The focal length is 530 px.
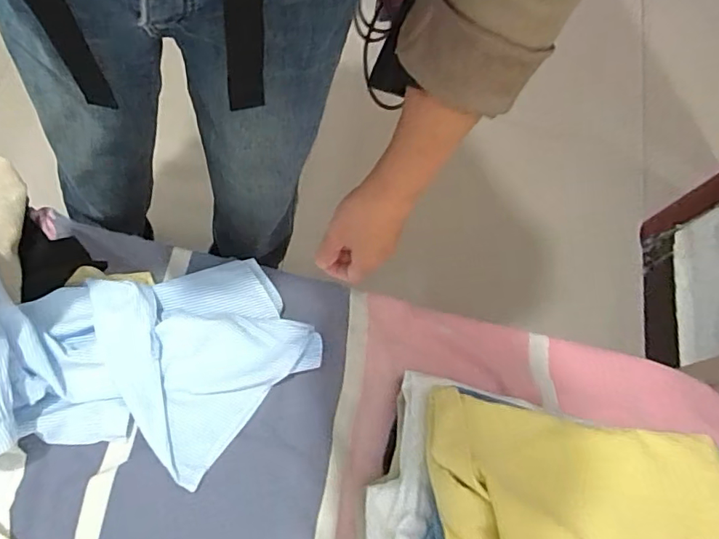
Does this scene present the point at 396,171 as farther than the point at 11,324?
No

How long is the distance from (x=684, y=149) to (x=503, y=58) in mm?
1325

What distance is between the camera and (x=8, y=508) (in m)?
0.50

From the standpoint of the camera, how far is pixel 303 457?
0.59 meters

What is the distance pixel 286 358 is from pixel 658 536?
0.38 meters

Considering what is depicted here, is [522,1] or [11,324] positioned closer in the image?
[522,1]

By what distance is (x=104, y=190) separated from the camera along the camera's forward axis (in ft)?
2.30

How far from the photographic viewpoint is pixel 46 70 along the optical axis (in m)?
0.52

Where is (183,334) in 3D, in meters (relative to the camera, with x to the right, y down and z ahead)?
(-0.204, 0.075, 0.579)

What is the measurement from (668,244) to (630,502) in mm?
921

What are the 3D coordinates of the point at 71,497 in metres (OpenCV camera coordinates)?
(-0.310, 0.246, 0.517)

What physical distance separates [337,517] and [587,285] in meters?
1.06

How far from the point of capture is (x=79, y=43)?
39.6 cm

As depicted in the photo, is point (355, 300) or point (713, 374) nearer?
point (355, 300)

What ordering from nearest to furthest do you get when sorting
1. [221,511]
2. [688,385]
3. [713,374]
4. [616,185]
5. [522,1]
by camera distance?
[522,1] → [221,511] → [688,385] → [713,374] → [616,185]

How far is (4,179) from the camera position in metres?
0.58

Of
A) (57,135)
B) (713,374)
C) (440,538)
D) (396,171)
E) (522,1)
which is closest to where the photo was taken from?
(522,1)

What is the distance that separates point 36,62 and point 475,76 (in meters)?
0.45

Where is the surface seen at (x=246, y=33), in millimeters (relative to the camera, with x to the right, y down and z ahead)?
(-90, -179, 407)

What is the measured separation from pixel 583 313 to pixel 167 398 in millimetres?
1127

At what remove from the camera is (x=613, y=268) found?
141.4 centimetres

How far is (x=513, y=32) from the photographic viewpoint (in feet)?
1.10

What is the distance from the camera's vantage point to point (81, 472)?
1.731 feet
